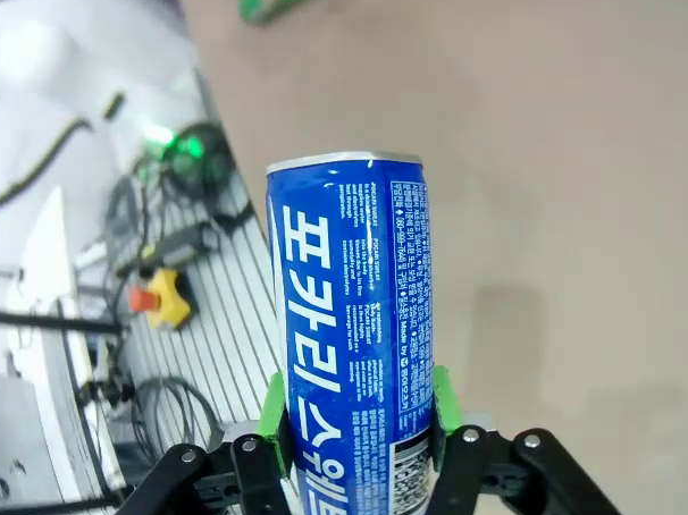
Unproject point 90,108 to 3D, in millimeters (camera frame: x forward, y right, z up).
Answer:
(571, -427, 253)

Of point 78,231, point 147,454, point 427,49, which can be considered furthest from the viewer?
point 78,231

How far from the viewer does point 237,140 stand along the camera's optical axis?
457mm

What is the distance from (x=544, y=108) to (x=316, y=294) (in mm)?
275

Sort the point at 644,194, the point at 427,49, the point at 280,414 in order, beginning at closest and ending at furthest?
the point at 280,414, the point at 644,194, the point at 427,49

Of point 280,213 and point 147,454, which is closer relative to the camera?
point 280,213

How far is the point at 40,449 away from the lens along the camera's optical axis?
0.67 m

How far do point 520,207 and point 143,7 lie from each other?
187.8cm

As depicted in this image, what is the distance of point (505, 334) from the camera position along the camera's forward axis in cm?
27.6

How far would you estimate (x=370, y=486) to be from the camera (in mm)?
105

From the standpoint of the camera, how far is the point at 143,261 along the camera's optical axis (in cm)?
65.6

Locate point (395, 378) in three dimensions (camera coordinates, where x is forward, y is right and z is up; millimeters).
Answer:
(104, 14, -32)

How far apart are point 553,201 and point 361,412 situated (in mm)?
239

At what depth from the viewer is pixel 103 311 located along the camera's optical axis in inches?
30.11

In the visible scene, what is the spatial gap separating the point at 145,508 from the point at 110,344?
692 millimetres

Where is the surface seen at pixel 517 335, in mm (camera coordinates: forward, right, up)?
(271, 123, -55)

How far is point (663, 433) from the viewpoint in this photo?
0.663ft

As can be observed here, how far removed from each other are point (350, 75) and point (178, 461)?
1.245 feet

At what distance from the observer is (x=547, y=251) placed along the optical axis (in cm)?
26.9

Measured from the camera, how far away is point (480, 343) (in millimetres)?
284

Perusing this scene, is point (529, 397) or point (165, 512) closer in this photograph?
point (165, 512)

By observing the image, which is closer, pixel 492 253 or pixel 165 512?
pixel 165 512

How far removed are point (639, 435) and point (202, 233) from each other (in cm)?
60.8
